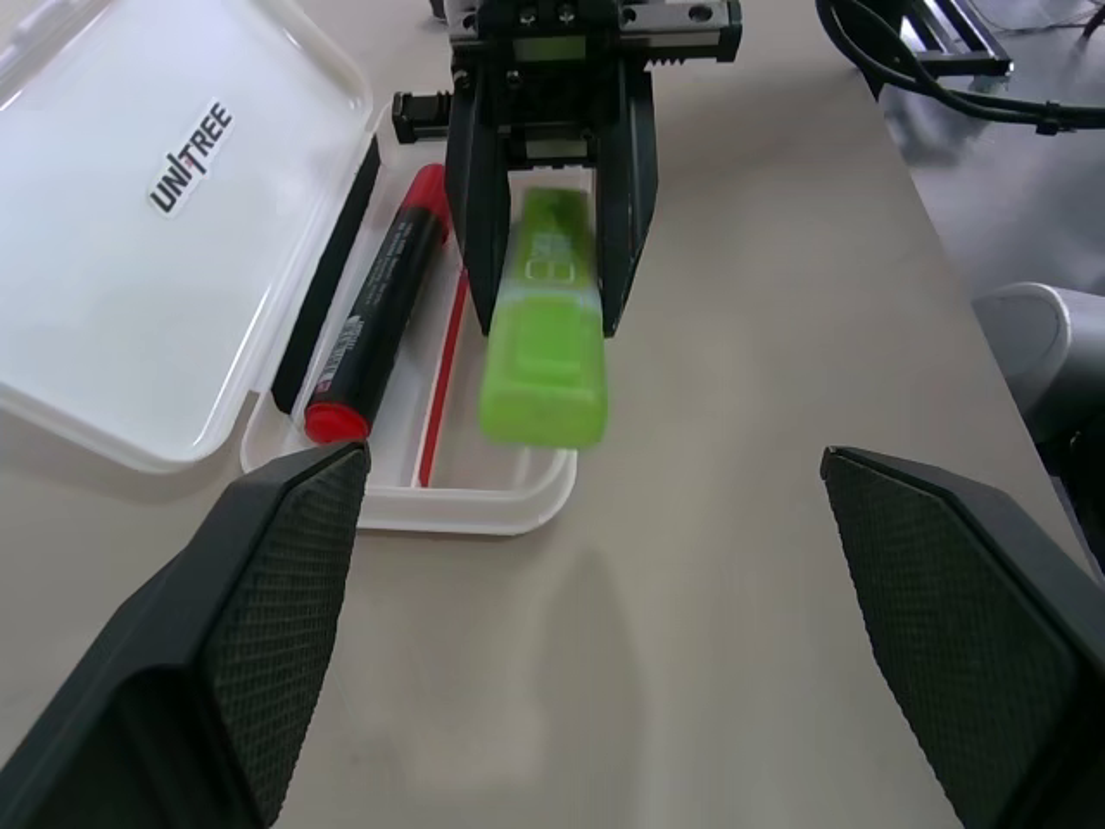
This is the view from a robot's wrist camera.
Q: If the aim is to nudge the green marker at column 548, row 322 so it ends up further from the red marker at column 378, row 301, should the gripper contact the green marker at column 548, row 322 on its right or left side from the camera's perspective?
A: Left
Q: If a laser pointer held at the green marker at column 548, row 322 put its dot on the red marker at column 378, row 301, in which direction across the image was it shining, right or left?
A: Left
